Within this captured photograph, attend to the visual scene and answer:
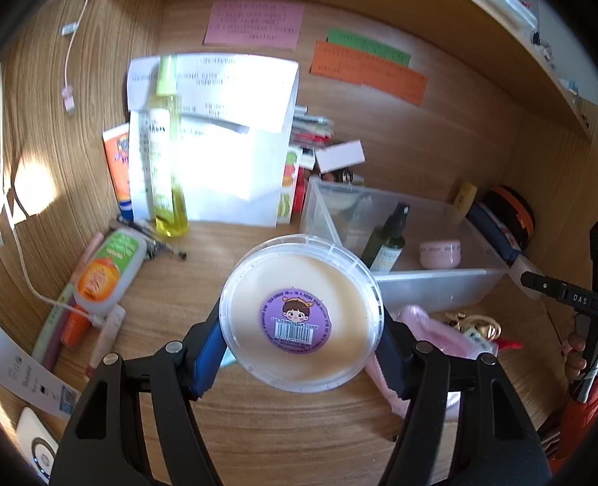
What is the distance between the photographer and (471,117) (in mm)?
341

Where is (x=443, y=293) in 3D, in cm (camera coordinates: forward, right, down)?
(21.7, 15.6, 5.5)

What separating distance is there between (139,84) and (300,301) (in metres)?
0.293

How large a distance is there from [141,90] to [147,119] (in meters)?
0.041

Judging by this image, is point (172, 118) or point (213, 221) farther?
point (213, 221)

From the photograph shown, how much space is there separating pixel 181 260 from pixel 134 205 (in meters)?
0.116

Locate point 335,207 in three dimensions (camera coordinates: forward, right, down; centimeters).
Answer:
(32.1, 5.1, -4.9)

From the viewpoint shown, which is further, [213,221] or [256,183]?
[213,221]

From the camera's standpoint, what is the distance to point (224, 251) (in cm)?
27.3

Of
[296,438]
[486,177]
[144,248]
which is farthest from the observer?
[486,177]

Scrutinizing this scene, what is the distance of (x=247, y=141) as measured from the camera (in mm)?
249

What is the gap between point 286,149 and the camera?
0.260m

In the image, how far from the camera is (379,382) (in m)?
0.165

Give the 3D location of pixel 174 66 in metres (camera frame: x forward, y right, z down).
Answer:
(0.163, -0.126, -0.177)

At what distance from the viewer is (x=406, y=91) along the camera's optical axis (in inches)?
12.63

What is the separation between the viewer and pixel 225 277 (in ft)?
0.795

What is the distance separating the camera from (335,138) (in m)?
0.376

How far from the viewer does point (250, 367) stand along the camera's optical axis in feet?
0.298

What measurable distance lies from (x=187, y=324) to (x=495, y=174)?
0.684 m

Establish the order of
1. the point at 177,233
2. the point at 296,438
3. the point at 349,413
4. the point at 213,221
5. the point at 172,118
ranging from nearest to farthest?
the point at 296,438 < the point at 349,413 < the point at 172,118 < the point at 177,233 < the point at 213,221

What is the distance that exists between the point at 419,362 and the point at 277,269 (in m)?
0.063

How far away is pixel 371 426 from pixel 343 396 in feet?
0.122

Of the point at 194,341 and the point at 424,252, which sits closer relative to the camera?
the point at 194,341
